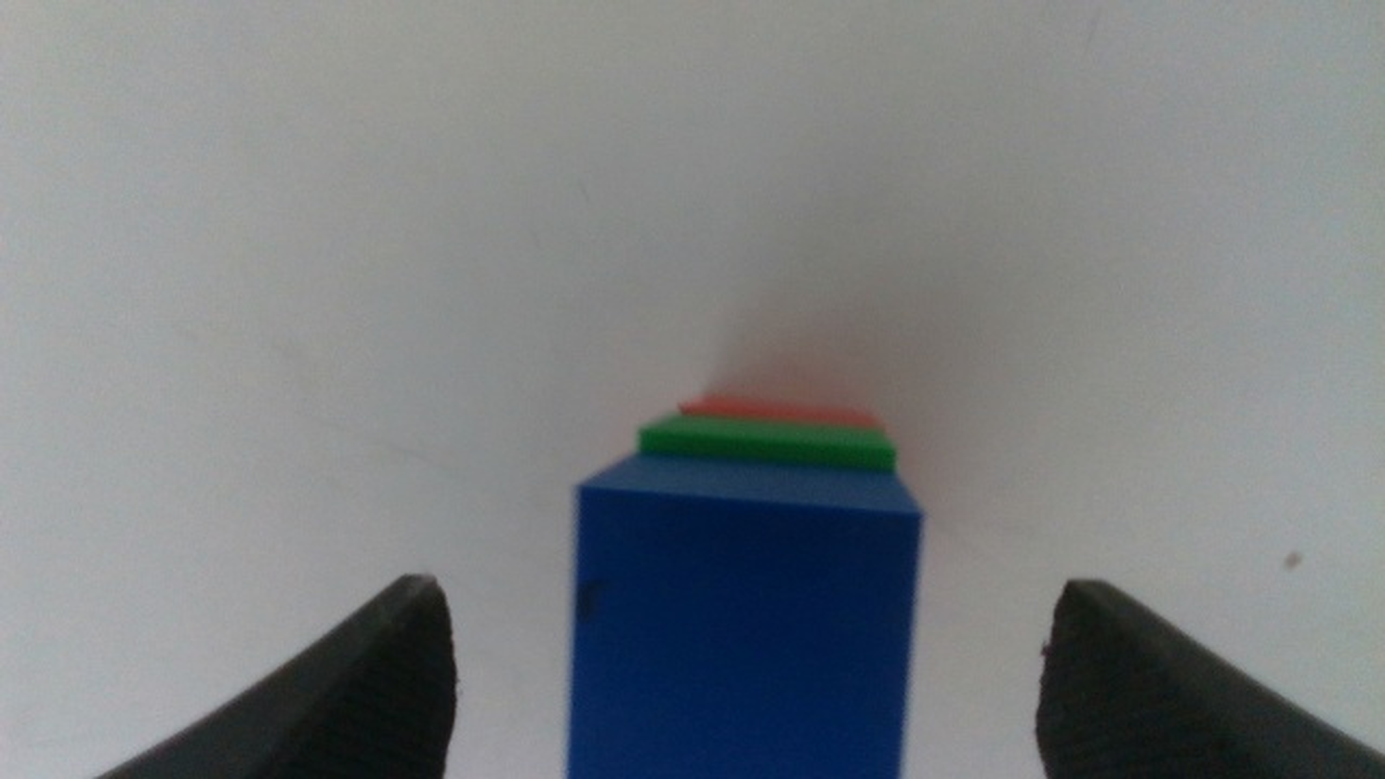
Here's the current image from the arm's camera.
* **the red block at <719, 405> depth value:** 27.7 cm
